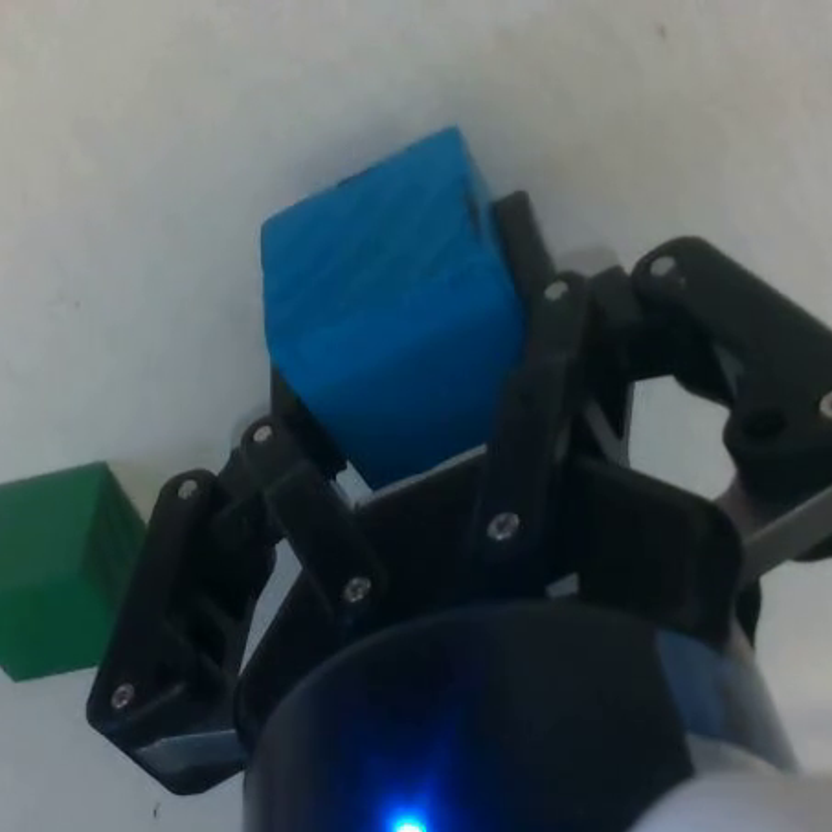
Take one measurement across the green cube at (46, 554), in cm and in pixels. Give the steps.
Real size ≈ 7.2 cm
Edge pixels: (7, 671), (75, 469)
Apparent size = √((75 - 7)² + (671 - 469)²) = 213 px
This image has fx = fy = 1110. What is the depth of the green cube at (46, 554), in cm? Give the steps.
Depth = focal length · real size / apparent size = 1110 · 7.2 / 213 = 37.5 cm
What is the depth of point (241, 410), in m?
0.36
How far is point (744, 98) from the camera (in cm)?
28.4
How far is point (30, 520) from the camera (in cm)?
37.2
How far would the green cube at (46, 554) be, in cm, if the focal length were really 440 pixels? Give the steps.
Depth = focal length · real size / apparent size = 440 · 7.2 / 213 = 14.9 cm
